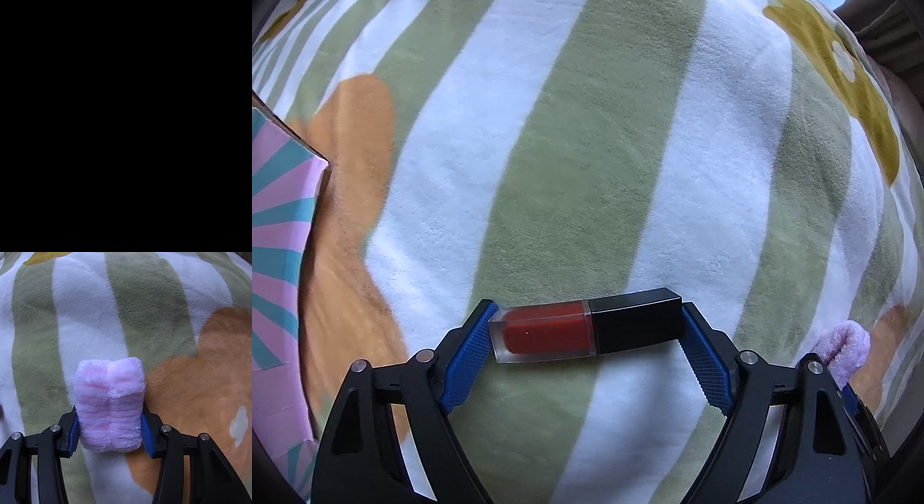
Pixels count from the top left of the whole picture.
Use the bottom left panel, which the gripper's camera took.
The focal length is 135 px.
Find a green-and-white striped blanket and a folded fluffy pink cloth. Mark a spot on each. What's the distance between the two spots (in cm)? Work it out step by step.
Green-and-white striped blanket: pixel (131, 306), depth ≈ 12.3 cm
Folded fluffy pink cloth: pixel (109, 404), depth ≈ 9.1 cm
Offset across the image ≈ 9.0 cm
Depth offset = 12.3 - 9.1 = 3.2 cm
Distance = sqrt(offset across the image^2 + depth offset^2) = sqrt(9.0^2 + 3.2^2) = 9.6 cm
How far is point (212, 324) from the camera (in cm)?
10.8
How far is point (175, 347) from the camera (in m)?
0.120
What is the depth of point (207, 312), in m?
0.106
